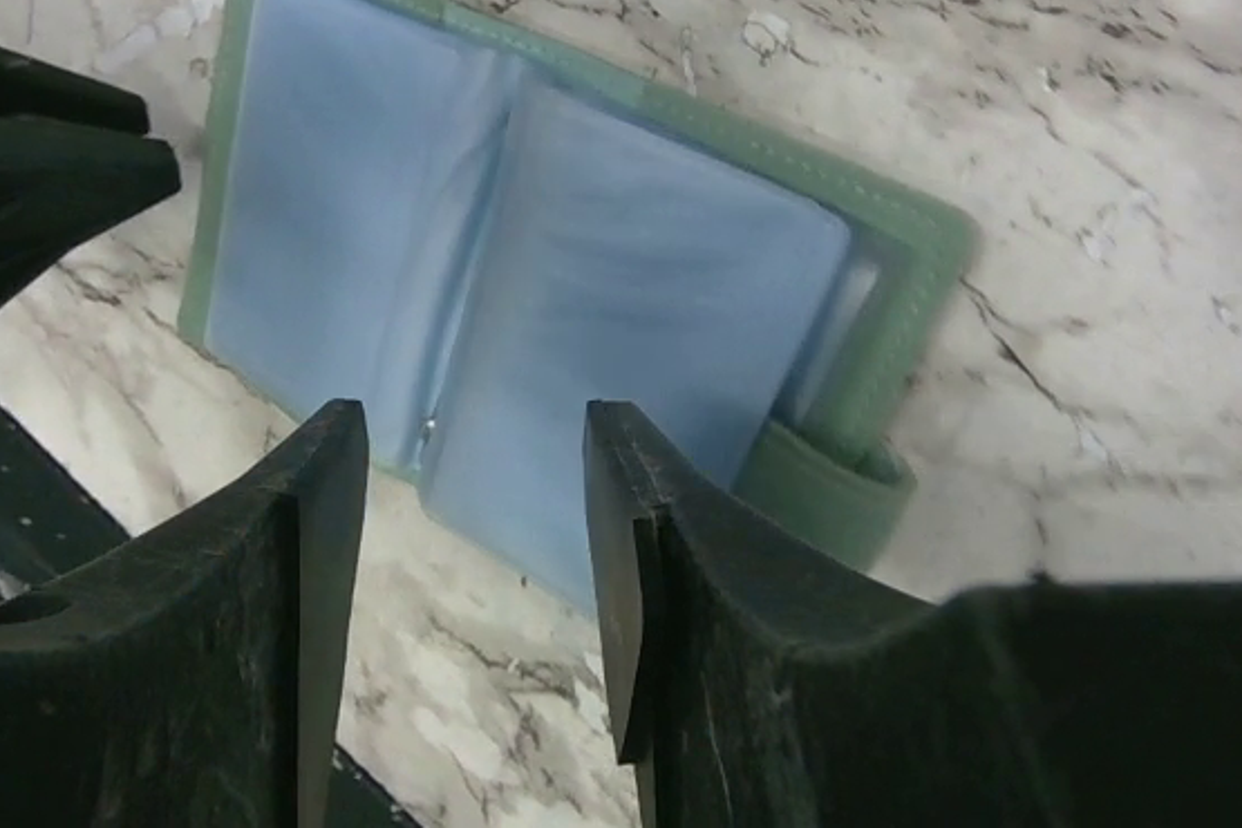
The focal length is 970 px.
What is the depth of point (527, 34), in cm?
18.0
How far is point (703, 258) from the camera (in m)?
0.162
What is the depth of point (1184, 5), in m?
0.128
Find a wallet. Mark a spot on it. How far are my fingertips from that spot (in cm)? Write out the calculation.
Where the fingertips would meet: pixel (477, 417), depth ~ 14.9 cm
Wallet: pixel (511, 236), depth ~ 18.1 cm
Forward = object depth - fingertip depth = 18.1 - 14.9 = 3.2 cm
Right of the fingertips ~ 0.5 cm
Down from the fingertips ~ -3.0 cm
Total distance = sqrt(forward**2 + right**2 + down**2) = sqrt(3.2**2 + 0.5**2 + (-3.0)**2) = 4.4 cm
